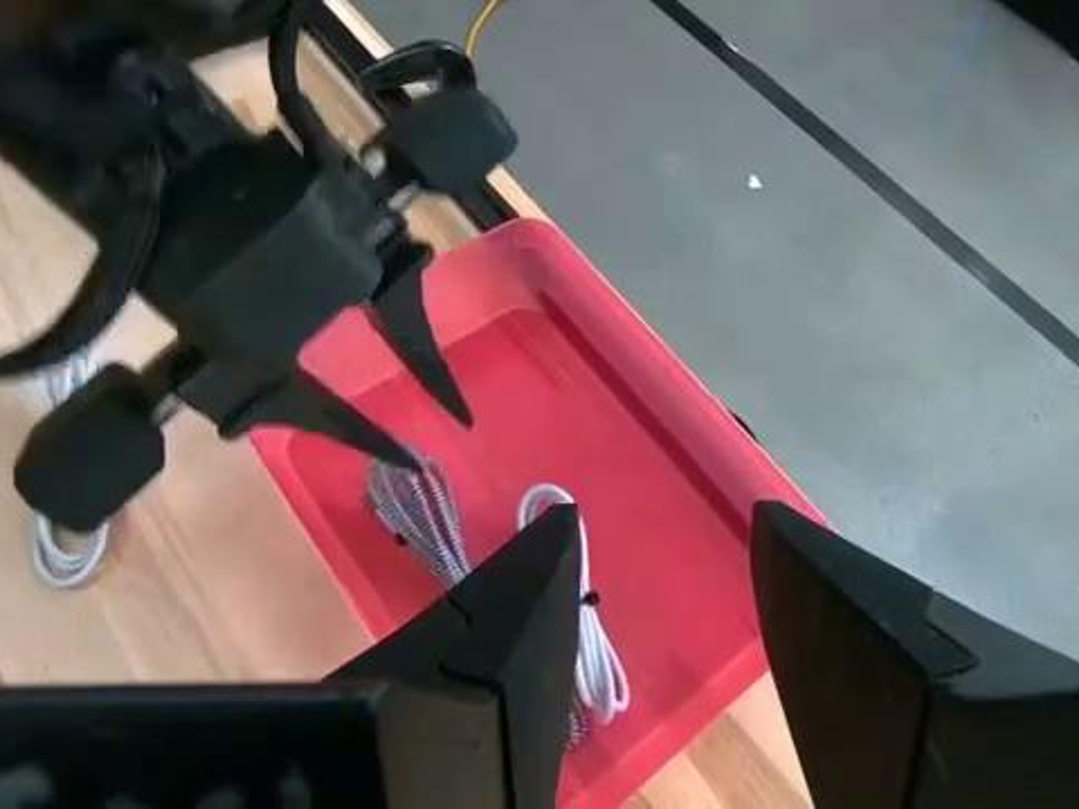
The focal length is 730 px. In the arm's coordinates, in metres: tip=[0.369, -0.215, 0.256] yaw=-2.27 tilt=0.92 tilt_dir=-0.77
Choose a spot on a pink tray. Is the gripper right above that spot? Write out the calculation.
Pink tray: pixel (603, 423)
Where the gripper would land: (565, 751)
Gap right in the picture ≈ 0.016 m
Gap up in the picture ≈ 0.170 m
Picture right, in the arm's axes = (cos(yaw), sin(yaw)) = (cos(-2.27), sin(-2.27)) = (-0.644, -0.765)
Picture up, in the arm's axes = (-sin(yaw), cos(yaw)) = (0.765, -0.644)
Move = gap right · picture right + gap up · picture up = 0.016 · (-0.644, -0.765) + 0.170 · (0.765, -0.644) = (0.120, -0.122) m
Goal = tip + move = (0.369, -0.215) + (0.120, -0.122) = (0.489, -0.337) m
Length of the move = √(0.120² + (-0.122)²) = 0.171 m
Lined up (within 0.02 m)? 0.171 ≥ 0.02, so no
